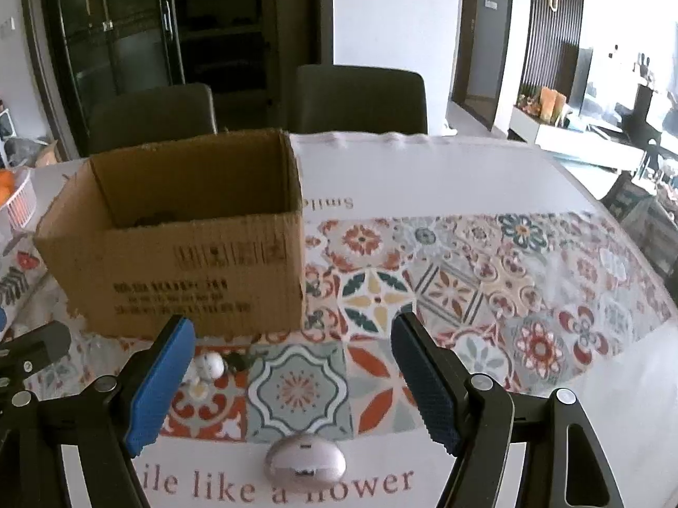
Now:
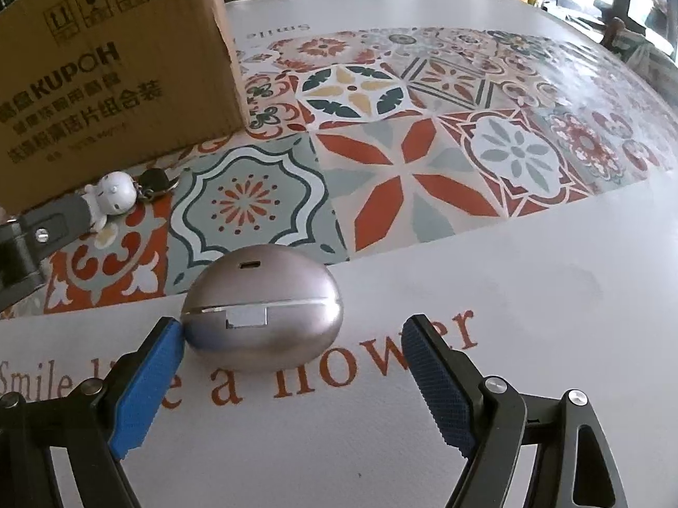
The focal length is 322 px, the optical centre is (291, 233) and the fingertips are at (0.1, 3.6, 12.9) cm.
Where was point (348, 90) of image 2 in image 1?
[375, 302]
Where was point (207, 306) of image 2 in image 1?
[283, 464]
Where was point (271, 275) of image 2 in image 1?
[316, 453]
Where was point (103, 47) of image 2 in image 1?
[217, 280]
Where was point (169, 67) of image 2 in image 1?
[260, 299]
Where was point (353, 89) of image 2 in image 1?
[378, 302]
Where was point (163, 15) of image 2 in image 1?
[265, 273]
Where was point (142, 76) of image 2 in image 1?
[240, 299]
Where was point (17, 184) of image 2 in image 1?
[116, 323]
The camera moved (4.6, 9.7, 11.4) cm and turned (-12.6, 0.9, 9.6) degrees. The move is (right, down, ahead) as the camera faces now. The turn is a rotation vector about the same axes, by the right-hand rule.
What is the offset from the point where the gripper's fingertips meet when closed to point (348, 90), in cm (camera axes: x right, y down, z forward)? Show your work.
Match in image 1: (375, 302)
Lens distortion: too large to triangulate
Depth by eye ≈ 23.2 cm
Right of the camera ≈ 4.5 cm
Down from the camera ≈ -11.2 cm
From the fingertips = (right, down, depth) − fingertips = (4.5, -11.2, 23.2) − (0.1, 3.6, 12.9) = (4.4, -14.8, 10.3) cm
Between the fingers? no
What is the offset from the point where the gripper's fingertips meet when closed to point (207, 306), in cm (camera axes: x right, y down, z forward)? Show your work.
Match in image 1: (283, 464)
Lens distortion: too large to triangulate
Depth by eye ≈ 11.0 cm
Right of the camera ≈ -3.0 cm
Down from the camera ≈ 2.6 cm
From the fingertips = (right, down, depth) − fingertips = (-3.0, 2.6, 11.0) − (0.1, 3.6, 12.9) = (-3.1, -1.0, -1.9) cm
Between the fingers? maybe
